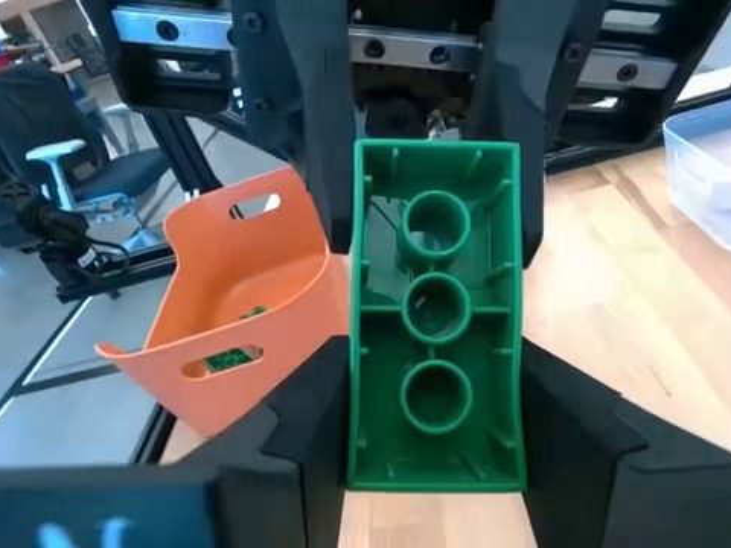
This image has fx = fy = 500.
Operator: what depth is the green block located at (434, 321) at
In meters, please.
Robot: ~0.098 m
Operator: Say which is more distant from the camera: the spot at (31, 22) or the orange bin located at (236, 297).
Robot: the spot at (31, 22)
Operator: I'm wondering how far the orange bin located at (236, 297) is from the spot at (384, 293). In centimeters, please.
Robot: ~50.0 cm
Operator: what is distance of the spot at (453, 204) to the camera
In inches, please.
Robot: ~3.7 in
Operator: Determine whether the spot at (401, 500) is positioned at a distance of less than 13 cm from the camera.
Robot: no
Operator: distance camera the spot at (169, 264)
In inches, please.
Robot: ~27.2 in
